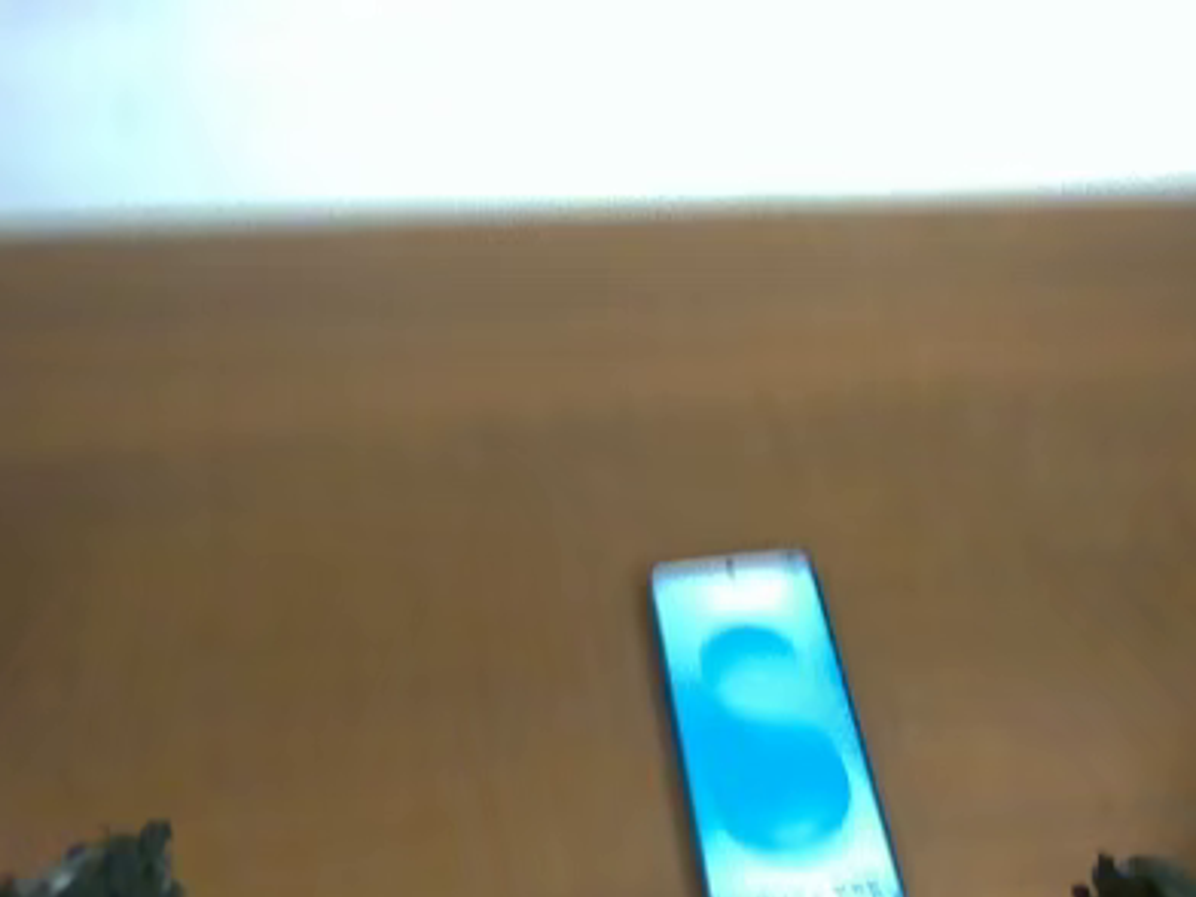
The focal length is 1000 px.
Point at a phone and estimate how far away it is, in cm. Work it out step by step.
Location: (791, 837)
Endpoints: (684, 765), (858, 731)
Size in the image = sqrt((858 - 684)^2 + (765 - 731)^2) = 177 px
Real size: about 7.4 cm
Depth = focal length * real size / size in the image = 1000 * 7.4 / 177 = 41.8 cm
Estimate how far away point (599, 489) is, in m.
0.468
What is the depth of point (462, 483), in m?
0.462
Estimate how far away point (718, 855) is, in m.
0.379
